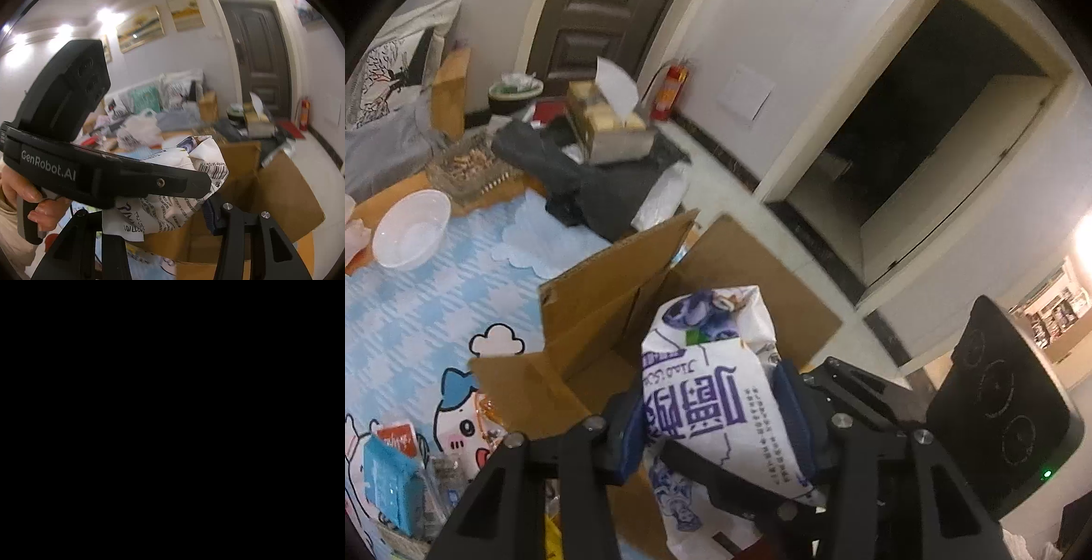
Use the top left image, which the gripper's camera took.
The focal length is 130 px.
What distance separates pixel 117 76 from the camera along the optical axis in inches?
75.62

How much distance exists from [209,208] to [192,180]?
2.4 cm

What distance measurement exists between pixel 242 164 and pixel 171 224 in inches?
6.66

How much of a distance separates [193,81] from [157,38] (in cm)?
87.8

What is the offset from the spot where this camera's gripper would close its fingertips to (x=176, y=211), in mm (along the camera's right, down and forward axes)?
(2, 9, -43)

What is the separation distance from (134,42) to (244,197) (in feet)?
7.48

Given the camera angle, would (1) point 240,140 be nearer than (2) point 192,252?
No

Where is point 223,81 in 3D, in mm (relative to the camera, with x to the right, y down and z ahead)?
(671, -857, 1484)

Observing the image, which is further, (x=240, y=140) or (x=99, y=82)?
(x=240, y=140)

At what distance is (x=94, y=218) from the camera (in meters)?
0.06

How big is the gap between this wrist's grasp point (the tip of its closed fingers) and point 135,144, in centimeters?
53.0

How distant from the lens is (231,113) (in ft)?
4.31

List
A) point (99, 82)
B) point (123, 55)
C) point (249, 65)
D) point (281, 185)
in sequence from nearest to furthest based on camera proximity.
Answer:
point (99, 82) < point (281, 185) < point (249, 65) < point (123, 55)

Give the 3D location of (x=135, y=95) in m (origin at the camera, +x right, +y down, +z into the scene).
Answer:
(-0.510, -0.730, 1.750)

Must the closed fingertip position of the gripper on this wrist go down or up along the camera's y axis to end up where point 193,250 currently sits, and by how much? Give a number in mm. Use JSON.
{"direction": "down", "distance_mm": 175}

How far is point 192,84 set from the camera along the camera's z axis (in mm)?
1477

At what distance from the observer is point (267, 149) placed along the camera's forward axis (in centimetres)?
31.6

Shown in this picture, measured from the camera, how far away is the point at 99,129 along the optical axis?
1741 millimetres

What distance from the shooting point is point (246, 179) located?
21.7 centimetres

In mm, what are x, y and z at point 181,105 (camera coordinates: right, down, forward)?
(122, -502, 1571)

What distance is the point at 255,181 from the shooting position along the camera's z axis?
21.2 centimetres

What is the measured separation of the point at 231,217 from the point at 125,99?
218.8 centimetres

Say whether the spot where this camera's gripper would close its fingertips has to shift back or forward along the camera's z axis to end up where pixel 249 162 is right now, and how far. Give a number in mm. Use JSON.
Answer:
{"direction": "forward", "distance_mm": 68}

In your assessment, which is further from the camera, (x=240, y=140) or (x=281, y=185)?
(x=240, y=140)

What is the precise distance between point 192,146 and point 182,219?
5.9cm

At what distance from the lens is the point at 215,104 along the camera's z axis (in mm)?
1210

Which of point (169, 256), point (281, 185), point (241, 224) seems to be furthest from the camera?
point (281, 185)
